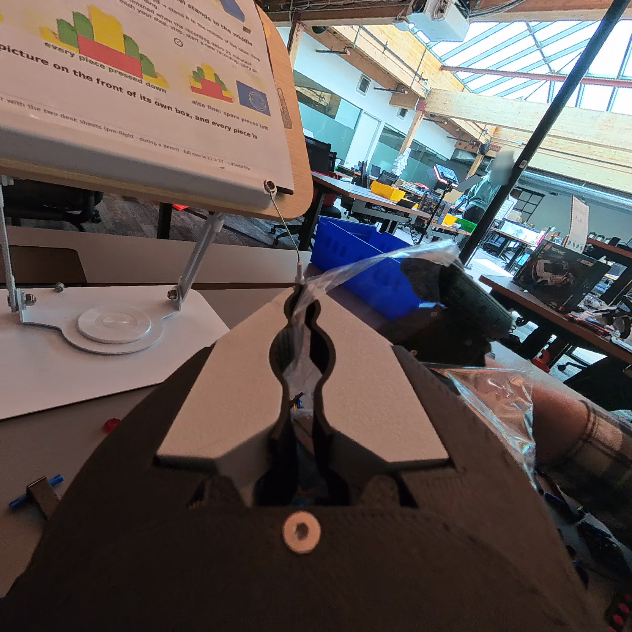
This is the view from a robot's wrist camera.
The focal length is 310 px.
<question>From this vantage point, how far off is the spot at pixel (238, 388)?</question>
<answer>Along the camera's viewing axis, the spot at pixel (238, 388) is 79 mm out.</answer>
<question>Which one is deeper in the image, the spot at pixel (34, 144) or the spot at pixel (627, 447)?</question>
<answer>Given the spot at pixel (627, 447) and the spot at pixel (34, 144), the farther one from the lens is the spot at pixel (627, 447).</answer>
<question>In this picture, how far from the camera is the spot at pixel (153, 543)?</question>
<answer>Measured from the camera, the spot at pixel (153, 543) is 46 mm away.</answer>
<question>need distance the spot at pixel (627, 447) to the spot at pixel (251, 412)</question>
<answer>The distance separating the spot at pixel (627, 447) and the spot at pixel (251, 412) is roughly 340 mm.</answer>
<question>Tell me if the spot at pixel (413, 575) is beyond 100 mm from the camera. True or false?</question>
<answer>false</answer>
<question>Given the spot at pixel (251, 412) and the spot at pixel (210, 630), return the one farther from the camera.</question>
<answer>Depth comparison of the spot at pixel (251, 412) and the spot at pixel (210, 630): the farther is the spot at pixel (251, 412).</answer>
